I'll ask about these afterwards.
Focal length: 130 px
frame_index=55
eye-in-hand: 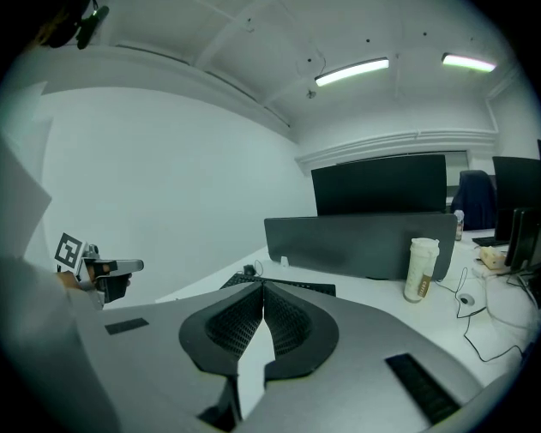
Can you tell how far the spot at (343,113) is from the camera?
The camera is 2.25m from the spot at (343,113).
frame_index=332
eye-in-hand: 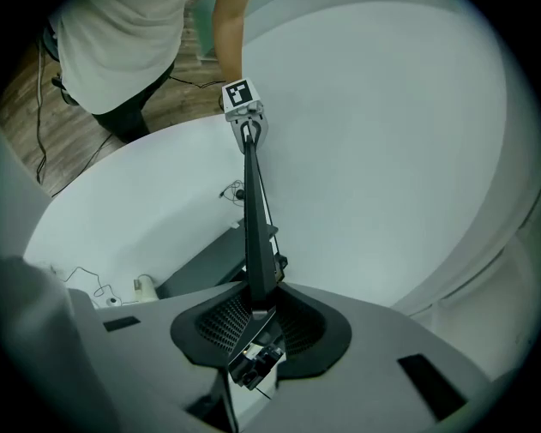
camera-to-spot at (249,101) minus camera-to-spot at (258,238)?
By about 0.13m.
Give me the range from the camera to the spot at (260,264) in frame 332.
Roughly 0.11m from the viewpoint.
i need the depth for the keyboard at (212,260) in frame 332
Close to 0.56m.
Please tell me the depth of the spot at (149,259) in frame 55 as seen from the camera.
The spot at (149,259) in frame 55 sits about 0.80m away.
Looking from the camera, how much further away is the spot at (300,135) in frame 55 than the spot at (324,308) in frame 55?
That's about 2.99m.
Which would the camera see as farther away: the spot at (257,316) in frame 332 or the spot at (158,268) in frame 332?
That's the spot at (158,268) in frame 332.
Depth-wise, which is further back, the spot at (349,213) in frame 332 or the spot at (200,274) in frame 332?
The spot at (349,213) in frame 332 is farther.
